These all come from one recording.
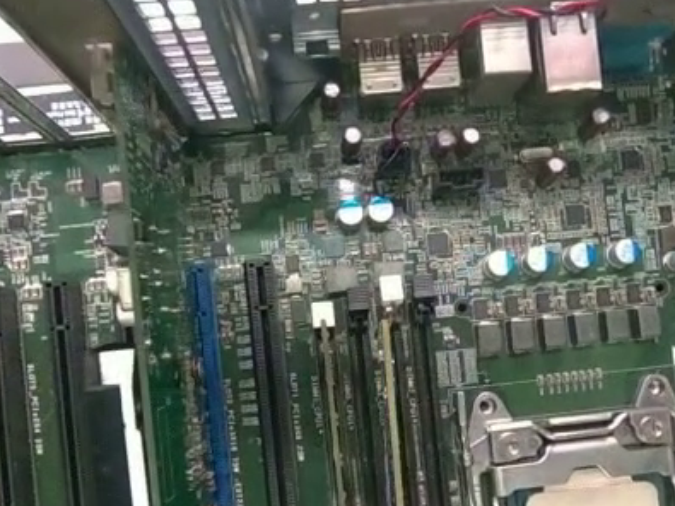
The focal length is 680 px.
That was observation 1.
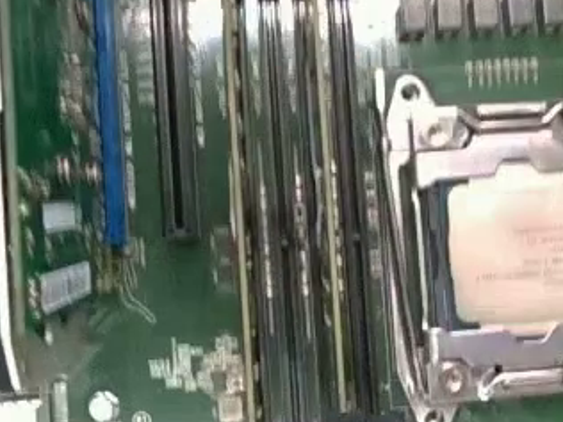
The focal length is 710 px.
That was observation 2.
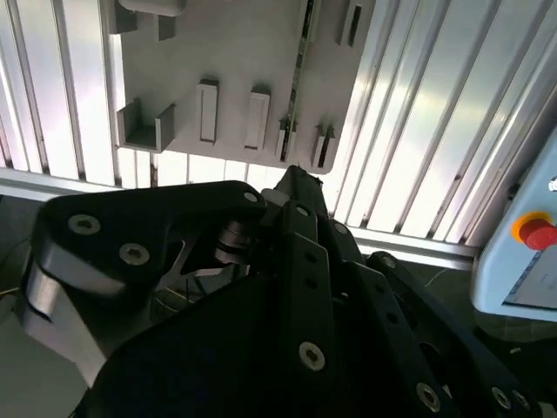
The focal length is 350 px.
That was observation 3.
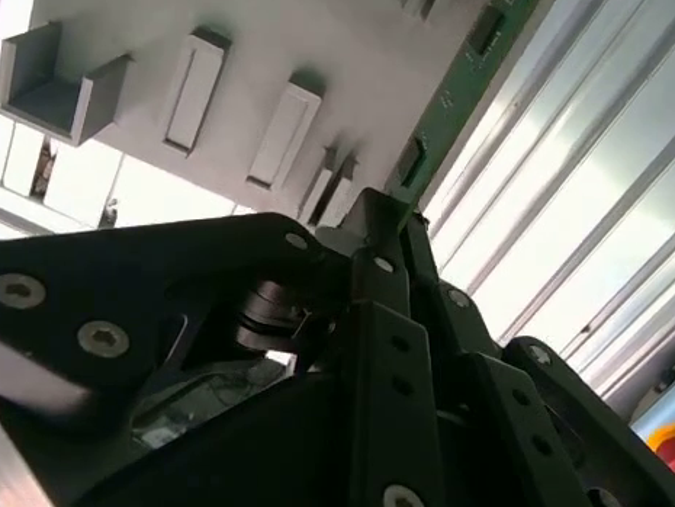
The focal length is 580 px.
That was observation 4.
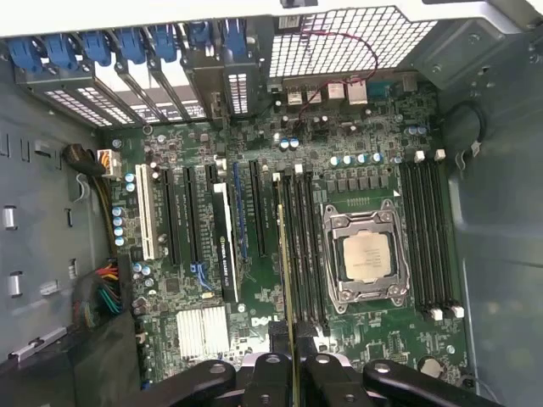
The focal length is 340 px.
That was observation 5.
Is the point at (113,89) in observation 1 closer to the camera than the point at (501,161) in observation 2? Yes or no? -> Yes.
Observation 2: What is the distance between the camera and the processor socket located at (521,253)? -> 195 millimetres.
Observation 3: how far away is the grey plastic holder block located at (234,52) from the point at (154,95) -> 86 millimetres.
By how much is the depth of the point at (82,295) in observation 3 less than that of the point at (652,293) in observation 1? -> 148 millimetres.
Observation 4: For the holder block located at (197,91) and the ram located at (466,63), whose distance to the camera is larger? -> The holder block.
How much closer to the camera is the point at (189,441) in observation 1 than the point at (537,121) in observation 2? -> 28 millimetres.
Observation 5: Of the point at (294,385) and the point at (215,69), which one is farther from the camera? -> The point at (215,69).
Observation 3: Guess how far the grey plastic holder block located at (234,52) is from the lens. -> 296 millimetres.
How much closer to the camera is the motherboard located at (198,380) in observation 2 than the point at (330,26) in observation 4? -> 54 millimetres.
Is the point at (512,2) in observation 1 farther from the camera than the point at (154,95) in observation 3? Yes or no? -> No.
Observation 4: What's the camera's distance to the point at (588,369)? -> 360 millimetres.
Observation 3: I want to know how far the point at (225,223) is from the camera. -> 107 millimetres.
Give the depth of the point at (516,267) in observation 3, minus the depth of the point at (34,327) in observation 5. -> 168 millimetres.
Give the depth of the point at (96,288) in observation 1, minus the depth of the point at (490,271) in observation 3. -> -155 millimetres.
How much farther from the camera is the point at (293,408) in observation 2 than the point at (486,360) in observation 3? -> 113 millimetres.
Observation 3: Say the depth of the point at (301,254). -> 92 millimetres.
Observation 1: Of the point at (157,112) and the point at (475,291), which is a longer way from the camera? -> The point at (475,291).
